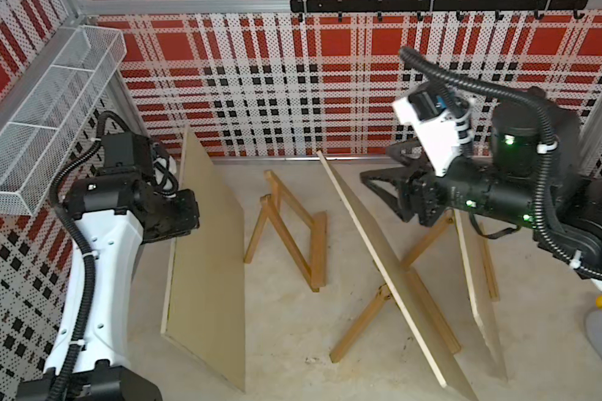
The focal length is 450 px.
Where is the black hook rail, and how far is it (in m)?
(542, 5), 0.903 m
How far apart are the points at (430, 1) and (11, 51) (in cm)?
76.1
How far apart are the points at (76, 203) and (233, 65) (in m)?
0.631
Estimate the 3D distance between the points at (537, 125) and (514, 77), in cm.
79.9
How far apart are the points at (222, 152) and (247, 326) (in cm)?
54.2
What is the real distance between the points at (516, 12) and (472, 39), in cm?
10.3
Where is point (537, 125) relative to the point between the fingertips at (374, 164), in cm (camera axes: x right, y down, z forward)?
12.5, -1.7, -18.3
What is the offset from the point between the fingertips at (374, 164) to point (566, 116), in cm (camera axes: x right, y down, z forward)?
14.9, -2.5, -18.2
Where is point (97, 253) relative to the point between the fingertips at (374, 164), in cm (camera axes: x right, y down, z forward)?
-29.9, 10.1, -7.9
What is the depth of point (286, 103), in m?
1.145
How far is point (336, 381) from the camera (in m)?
0.860
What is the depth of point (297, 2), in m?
0.888
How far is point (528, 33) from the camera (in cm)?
99.4
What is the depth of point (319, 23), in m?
0.972
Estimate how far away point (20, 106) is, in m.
0.727
